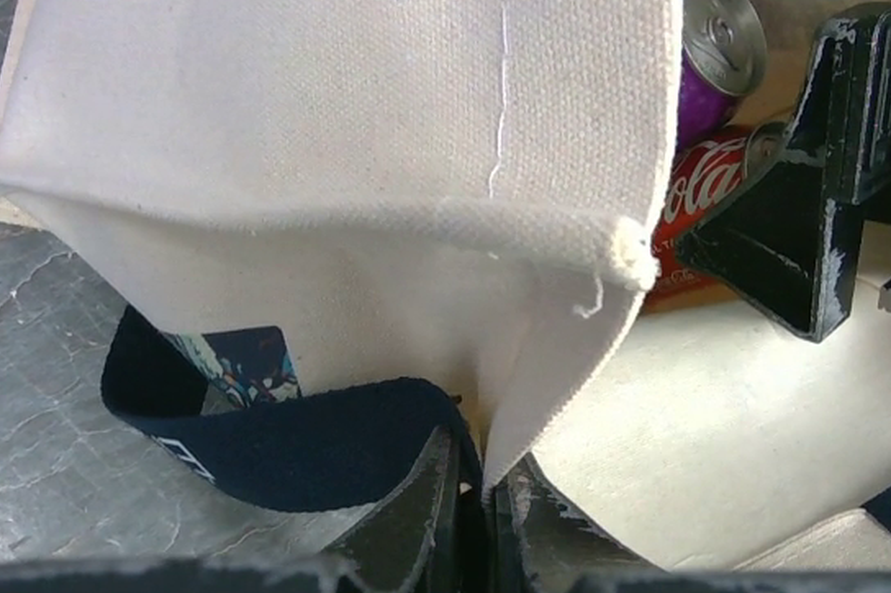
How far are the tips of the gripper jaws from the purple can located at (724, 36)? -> 203 millimeters
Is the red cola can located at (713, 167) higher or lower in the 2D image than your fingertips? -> higher
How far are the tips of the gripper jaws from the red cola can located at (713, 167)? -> 173 millimeters
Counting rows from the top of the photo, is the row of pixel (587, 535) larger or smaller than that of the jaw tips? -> larger
